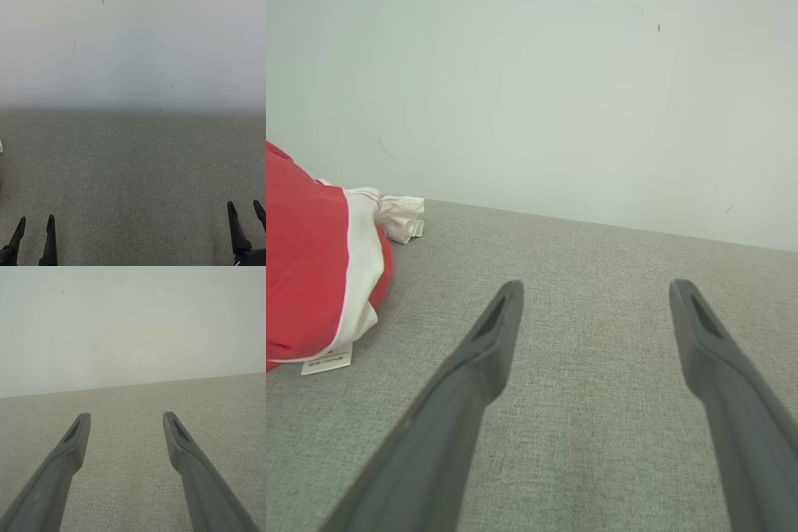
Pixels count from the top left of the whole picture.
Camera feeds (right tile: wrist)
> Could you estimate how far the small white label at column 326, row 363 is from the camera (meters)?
0.235 m
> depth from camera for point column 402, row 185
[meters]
0.656 m
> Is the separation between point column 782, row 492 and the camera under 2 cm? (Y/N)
N
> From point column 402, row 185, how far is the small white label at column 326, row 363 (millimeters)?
474 mm
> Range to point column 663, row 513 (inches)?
6.4 in
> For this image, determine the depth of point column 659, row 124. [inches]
21.2 in
